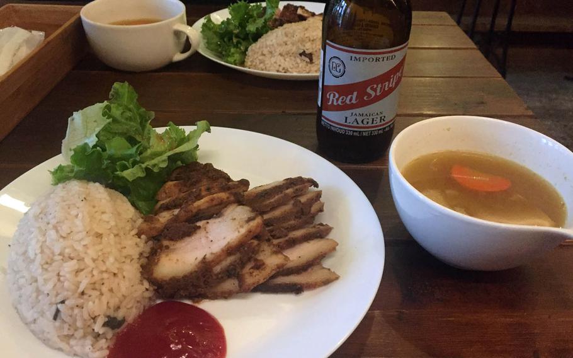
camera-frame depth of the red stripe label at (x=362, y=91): 433 millimeters.
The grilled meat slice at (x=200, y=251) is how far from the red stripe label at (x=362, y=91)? 157 millimeters.
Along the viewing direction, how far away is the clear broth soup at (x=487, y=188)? 391 millimeters.
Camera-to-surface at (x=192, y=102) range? 570 millimeters.
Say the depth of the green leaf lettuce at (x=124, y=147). 438 millimeters.
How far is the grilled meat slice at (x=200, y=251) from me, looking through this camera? 384 millimeters.
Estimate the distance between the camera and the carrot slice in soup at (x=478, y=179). 398 millimeters.
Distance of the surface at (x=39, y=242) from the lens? 369 millimeters.
